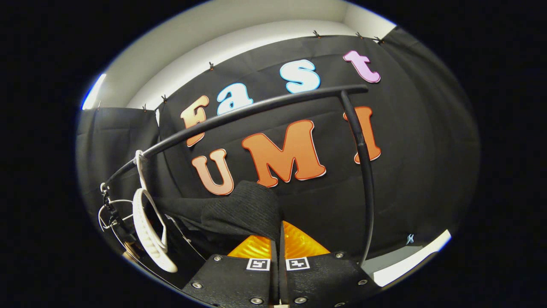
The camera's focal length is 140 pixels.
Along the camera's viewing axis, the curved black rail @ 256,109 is 8 inches out.
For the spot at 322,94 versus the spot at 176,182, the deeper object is the spot at 176,182.
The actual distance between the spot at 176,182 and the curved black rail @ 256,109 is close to 43 inches.
